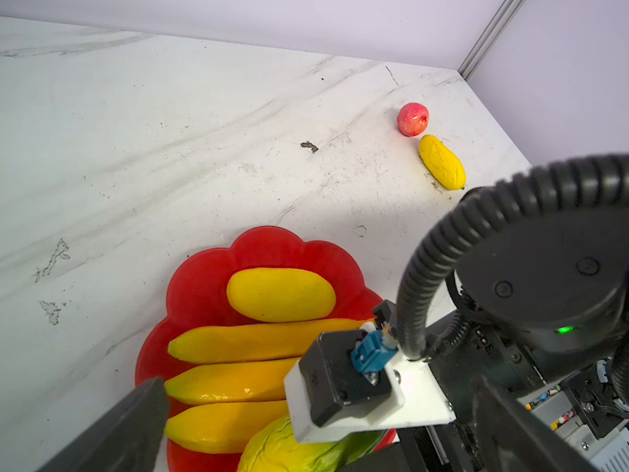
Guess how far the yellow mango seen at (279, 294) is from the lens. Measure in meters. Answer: 0.325 m.
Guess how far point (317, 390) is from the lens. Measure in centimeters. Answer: 13.8 cm.
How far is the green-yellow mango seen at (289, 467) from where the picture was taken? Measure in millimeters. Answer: 214 mm.
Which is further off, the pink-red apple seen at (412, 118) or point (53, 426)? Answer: The pink-red apple seen at (412, 118).
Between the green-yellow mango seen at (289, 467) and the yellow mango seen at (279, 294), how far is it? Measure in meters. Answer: 0.144 m.
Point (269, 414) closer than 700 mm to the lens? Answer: Yes.
